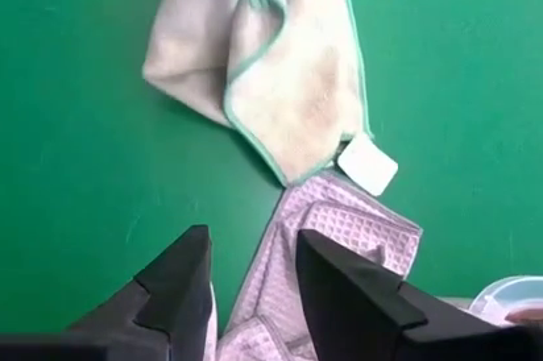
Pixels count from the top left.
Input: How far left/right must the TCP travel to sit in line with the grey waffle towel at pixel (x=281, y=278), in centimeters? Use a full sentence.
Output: The left-right offset of the grey waffle towel at pixel (x=281, y=278) with respect to the end effector is 4.3 centimeters to the right.
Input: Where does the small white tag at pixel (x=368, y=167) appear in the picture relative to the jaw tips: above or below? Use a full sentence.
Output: In the picture, the small white tag at pixel (x=368, y=167) is above the jaw tips.
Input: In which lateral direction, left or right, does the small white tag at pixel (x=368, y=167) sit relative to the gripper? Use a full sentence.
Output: To reach the small white tag at pixel (x=368, y=167), the hand has to go right.
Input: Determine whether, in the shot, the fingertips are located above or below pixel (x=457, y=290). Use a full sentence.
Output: The fingertips appear above pixel (x=457, y=290) in the shot.
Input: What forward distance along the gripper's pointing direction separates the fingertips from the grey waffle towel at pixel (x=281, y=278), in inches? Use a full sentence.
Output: The approach-axis offset between the TCP and the grey waffle towel at pixel (x=281, y=278) is 7.2 inches.
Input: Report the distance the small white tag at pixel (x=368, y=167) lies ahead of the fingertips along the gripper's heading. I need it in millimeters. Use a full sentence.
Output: Looking down the gripper's axis, the fingertips are behind the small white tag at pixel (x=368, y=167) by 235 millimeters.
